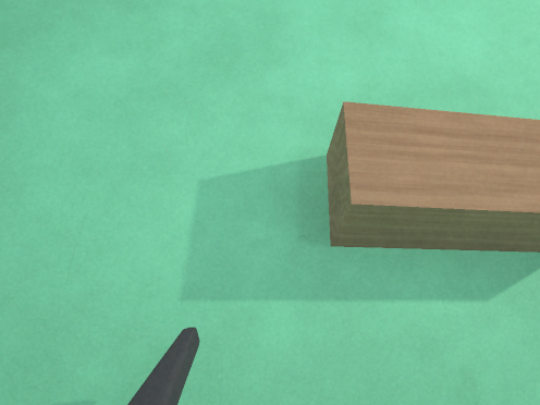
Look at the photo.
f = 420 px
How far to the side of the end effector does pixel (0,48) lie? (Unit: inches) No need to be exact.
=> 6 in left
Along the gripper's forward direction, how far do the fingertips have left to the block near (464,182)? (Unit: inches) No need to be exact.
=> 2 in
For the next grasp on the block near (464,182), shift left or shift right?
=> right
